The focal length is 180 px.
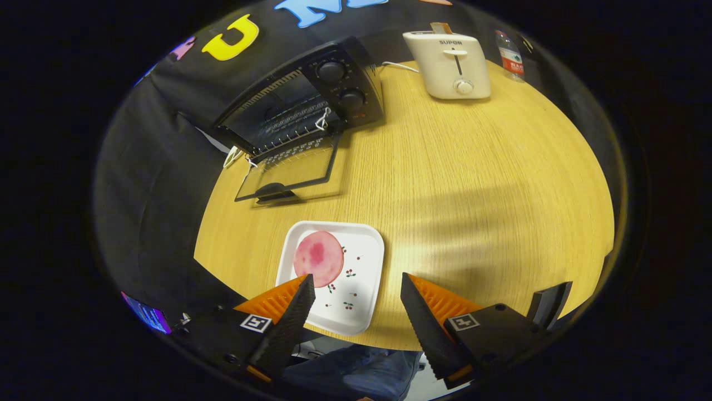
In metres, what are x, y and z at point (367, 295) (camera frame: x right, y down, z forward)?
(0.007, 0.114, 0.170)

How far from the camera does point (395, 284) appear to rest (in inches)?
6.70

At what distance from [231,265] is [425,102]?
56.2 centimetres

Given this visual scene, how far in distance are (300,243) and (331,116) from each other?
24.0 cm

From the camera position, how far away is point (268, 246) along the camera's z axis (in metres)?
0.269

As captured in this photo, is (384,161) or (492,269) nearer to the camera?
(492,269)

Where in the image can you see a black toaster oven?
(311,97)

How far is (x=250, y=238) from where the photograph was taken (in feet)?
0.987

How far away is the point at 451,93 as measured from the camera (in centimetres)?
23.1

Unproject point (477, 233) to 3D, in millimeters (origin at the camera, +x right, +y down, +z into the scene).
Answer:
(122, 36, 156)

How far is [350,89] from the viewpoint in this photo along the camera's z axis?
0.214m

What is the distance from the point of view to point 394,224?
0.661 ft

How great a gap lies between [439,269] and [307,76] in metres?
0.326

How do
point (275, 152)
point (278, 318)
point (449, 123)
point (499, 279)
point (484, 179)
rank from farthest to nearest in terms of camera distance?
point (275, 152) > point (449, 123) > point (484, 179) > point (499, 279) > point (278, 318)

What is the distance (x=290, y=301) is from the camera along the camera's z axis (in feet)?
0.298

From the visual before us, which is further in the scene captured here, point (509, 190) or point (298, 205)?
point (298, 205)

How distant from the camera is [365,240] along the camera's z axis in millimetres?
200

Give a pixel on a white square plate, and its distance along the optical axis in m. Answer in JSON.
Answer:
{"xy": [356, 278], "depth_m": 0.184}

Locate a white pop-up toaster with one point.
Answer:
[450, 64]

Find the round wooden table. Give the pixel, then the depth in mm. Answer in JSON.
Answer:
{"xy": [473, 184], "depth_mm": 180}

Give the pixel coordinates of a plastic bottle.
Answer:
(509,55)

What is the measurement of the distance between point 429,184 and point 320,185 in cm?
16.5
